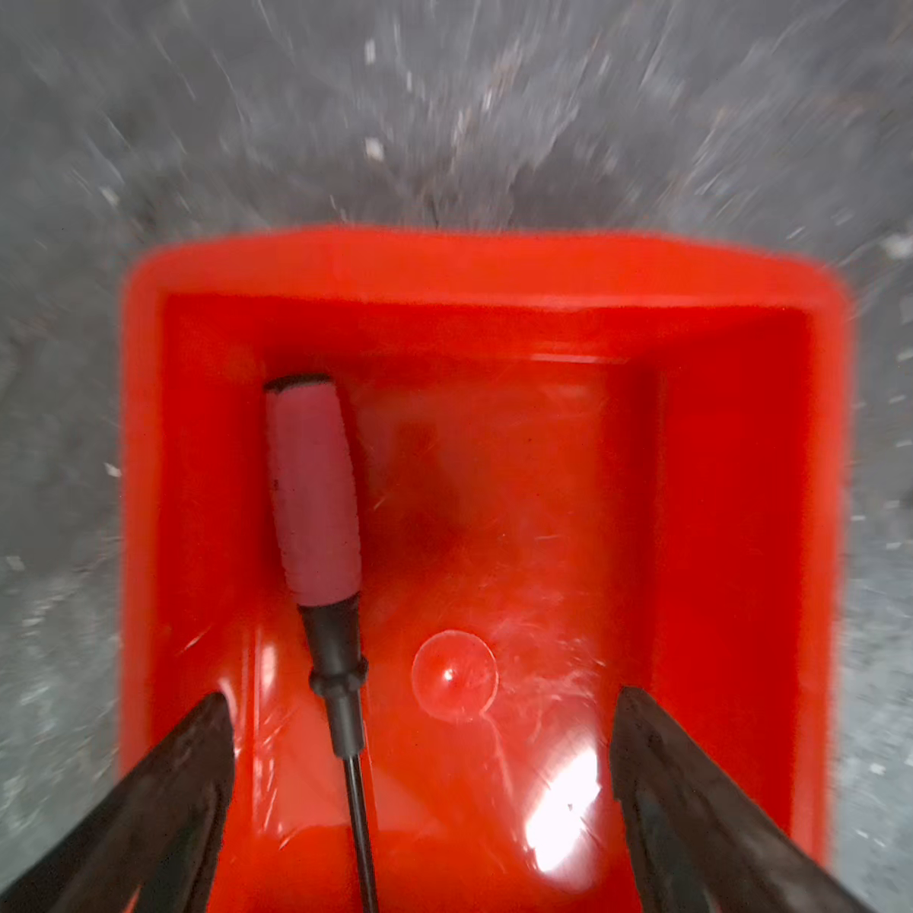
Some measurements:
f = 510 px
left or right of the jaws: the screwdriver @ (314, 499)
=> Left.
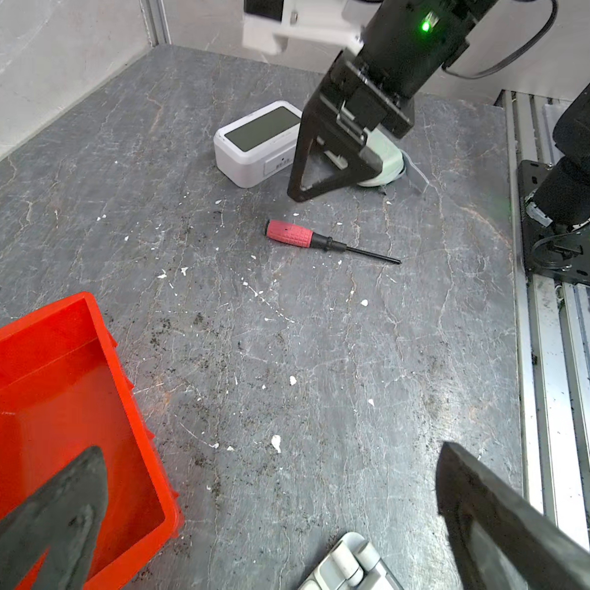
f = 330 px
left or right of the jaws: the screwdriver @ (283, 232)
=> Right.
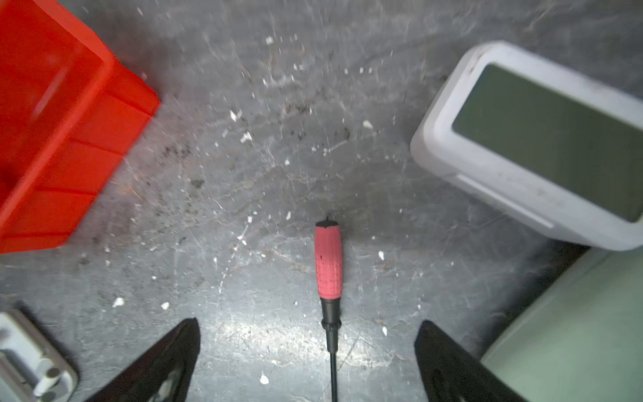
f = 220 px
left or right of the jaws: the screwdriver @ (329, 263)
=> Right.
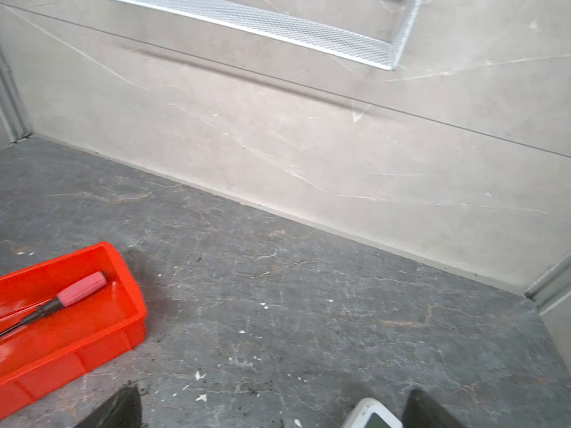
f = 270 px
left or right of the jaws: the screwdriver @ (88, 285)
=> Left.
